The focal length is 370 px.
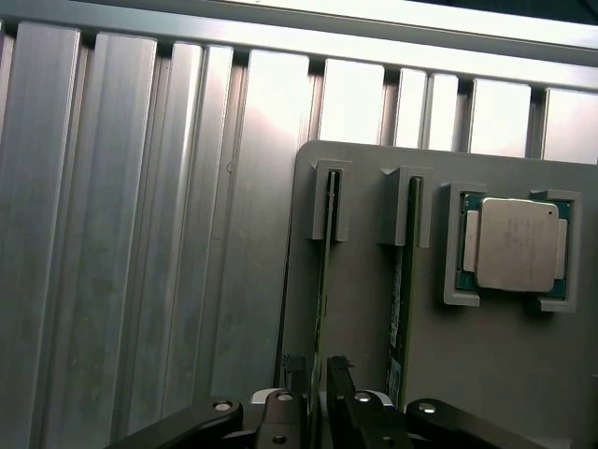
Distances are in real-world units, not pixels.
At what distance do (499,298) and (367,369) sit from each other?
0.245 feet

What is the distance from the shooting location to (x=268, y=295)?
185 millimetres

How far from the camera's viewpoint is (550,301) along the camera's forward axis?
0.173 metres

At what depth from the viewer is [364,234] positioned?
18.2cm

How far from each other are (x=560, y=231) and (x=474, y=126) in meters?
0.066

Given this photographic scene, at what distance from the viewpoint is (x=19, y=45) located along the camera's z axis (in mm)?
185

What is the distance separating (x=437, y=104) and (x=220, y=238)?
5.23 inches

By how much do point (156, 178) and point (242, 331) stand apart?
8.9 centimetres

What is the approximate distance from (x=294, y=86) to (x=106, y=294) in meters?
0.142

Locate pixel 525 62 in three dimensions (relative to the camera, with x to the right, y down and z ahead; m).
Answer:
(0.122, -0.089, 0.195)

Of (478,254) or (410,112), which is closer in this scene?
(478,254)

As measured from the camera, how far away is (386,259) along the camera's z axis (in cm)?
18.2

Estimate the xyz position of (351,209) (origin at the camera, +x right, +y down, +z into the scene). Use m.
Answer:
(0.027, -0.010, 0.183)

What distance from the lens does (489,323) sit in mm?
182

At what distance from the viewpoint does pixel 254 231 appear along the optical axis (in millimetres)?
186

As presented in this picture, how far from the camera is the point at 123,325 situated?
0.183 m

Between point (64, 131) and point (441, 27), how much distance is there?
0.203m

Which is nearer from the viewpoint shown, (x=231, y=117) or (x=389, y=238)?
(x=389, y=238)

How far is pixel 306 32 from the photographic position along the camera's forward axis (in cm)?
19.1

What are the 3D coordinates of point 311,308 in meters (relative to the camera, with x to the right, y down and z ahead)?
(0.007, 0.039, 0.182)
